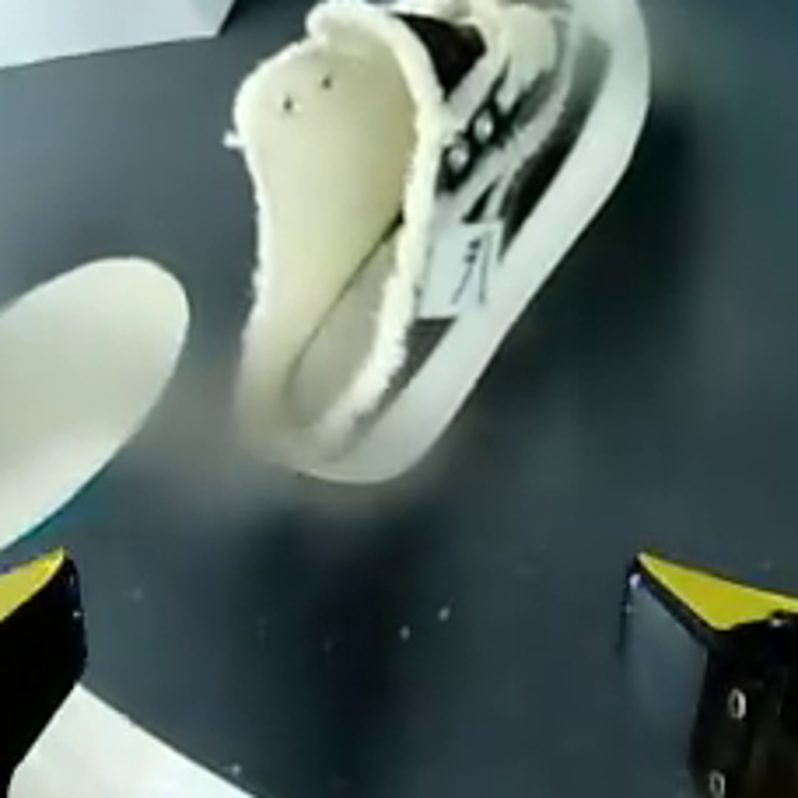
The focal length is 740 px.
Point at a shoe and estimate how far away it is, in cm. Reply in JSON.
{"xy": [435, 145], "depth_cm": 21.5}
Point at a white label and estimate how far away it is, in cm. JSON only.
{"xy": [467, 253], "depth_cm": 25.1}
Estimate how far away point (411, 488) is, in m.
0.287
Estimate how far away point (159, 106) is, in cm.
44.9
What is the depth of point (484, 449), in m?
0.280
